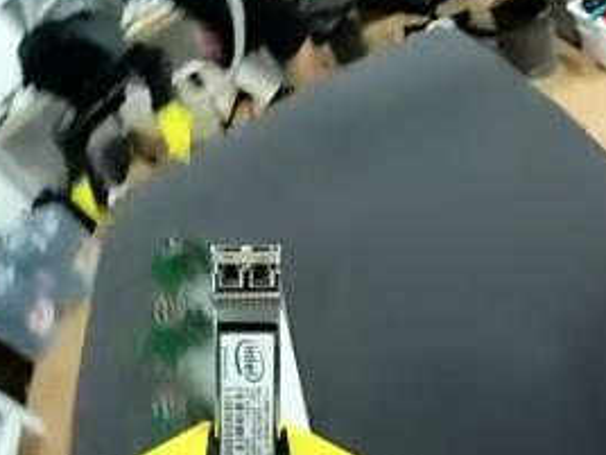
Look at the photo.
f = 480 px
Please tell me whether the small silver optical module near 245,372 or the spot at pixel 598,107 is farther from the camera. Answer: The more distant is the spot at pixel 598,107.
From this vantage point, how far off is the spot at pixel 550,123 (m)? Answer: Close to 0.490 m.
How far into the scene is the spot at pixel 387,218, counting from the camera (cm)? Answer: Maybe 51.0 cm.
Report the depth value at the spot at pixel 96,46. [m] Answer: 0.349 m from the camera.
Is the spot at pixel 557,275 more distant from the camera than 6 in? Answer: yep
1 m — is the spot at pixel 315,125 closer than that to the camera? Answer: yep
